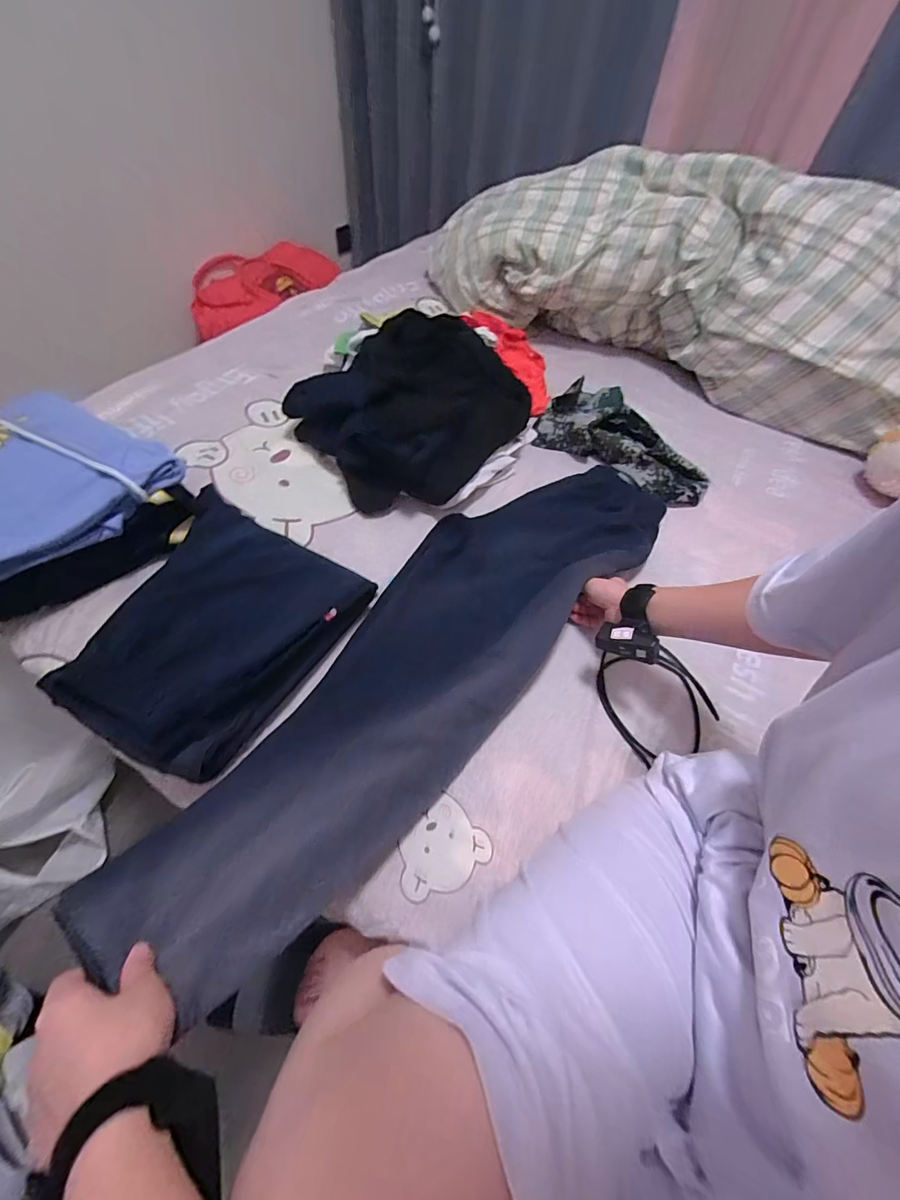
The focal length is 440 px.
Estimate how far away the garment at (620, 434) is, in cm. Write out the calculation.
Endpoints: (548, 405), (708, 479)
Actual span: about 34.6 cm
Span in pixels = sqrt((708 - 548)^2 + (479 - 405)^2) = 176 px
Distance from the camera = focal length * actual span / span in pixels = 440 * 34.6 / 176 = 86.5 cm
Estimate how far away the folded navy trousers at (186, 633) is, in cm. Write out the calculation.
Endpoints: (293, 541), (115, 749)
Actual span: about 34.7 cm
Span in pixels = sqrt((293 - 115)^2 + (749 - 541)^2) = 274 px
Distance from the camera = focal length * actual span / span in pixels = 440 * 34.7 / 274 = 55.7 cm
